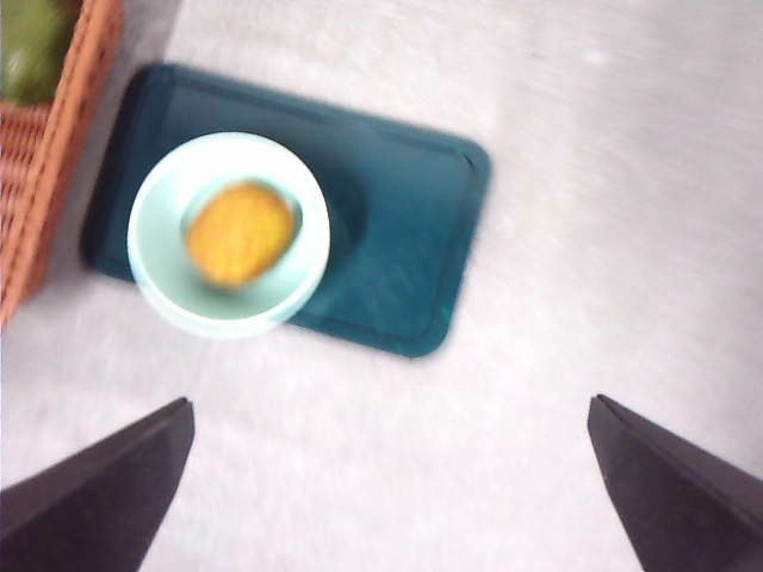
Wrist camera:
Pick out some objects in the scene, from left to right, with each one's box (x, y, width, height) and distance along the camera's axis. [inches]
orange woven basket: [0, 0, 123, 324], 12.9 in
green avocado: [1, 0, 79, 106], 13.2 in
dark teal tray: [82, 64, 407, 292], 15.2 in
light green bowl: [128, 132, 202, 206], 13.4 in
orange fruit: [186, 182, 108, 106], 13.4 in

